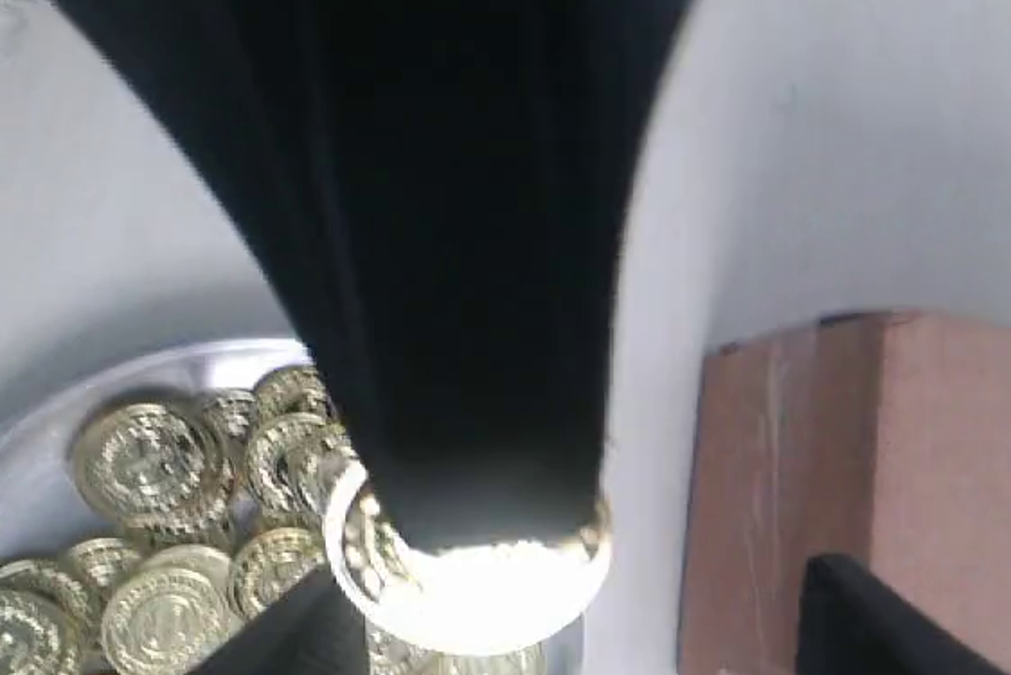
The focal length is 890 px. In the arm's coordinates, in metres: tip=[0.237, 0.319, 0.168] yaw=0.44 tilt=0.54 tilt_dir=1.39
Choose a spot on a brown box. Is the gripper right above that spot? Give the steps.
Brown box: at (898, 524)
Going straight down, the gripper lands at: (385, 511)
Offset right in the image ≈ 0.120 m
Offset up in the image ≈ 0.003 m
Image right, in the arm's axes = (cos(yaw), sin(yaw)) = (cos(0.44), sin(0.44)) = (0.905, 0.426)
Image up, in the arm's axes = (-sin(yaw), cos(yaw)) = (-0.426, 0.905)
Move = offset right · image right + offset up · image up = 0.120 · (0.905, 0.426) + 0.003 · (-0.426, 0.905) = (0.107, 0.054) m
New position = tip + move = (0.237, 0.319) + (0.107, 0.054) = (0.344, 0.373) m
Length of the move = √(0.107² + 0.054²) = 0.120 m
Lined up (within 0.02 m)? 0.120 ≥ 0.02, so no
